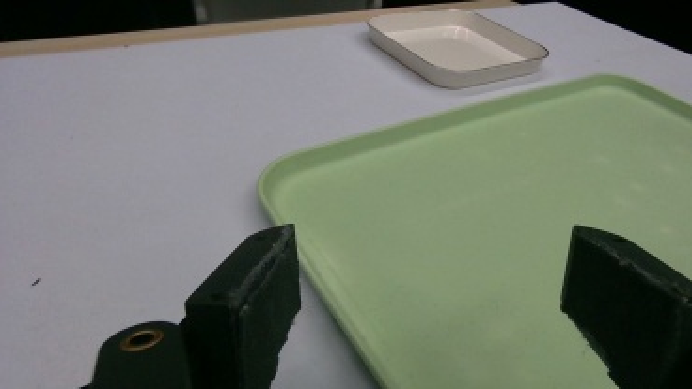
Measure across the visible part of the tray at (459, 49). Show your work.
Physical span ≈ 17.3 cm
Edge pixels: (382, 48), (546, 48)
Span in the image = 546 - 382 = 164 px
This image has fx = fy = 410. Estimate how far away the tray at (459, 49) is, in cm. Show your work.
Depth = focal length · physical span / span in the image = 410 · 17.3 / 164 = 43.2 cm
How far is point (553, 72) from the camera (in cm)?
42.6
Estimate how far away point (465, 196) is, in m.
0.251
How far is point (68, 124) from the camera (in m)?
0.268
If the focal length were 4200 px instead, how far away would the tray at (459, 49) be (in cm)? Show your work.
Depth = focal length · physical span / span in the image = 4200 · 17.3 / 164 = 443.0 cm
